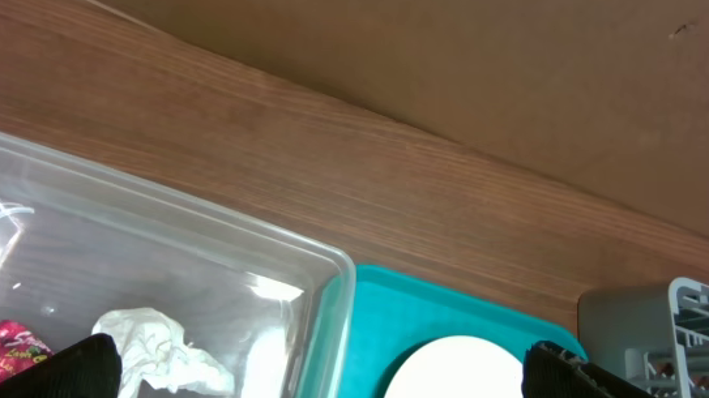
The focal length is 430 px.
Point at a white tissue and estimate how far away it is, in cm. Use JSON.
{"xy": [175, 366], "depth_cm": 31.9}
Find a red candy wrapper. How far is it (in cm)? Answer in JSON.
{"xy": [11, 350], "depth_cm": 30.4}
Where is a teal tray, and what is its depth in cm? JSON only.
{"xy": [410, 312], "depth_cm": 43.1}
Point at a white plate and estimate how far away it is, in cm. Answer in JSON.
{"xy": [455, 392], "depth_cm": 41.2}
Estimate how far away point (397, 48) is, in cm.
42.5
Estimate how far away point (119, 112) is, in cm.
43.0
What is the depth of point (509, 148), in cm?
52.0
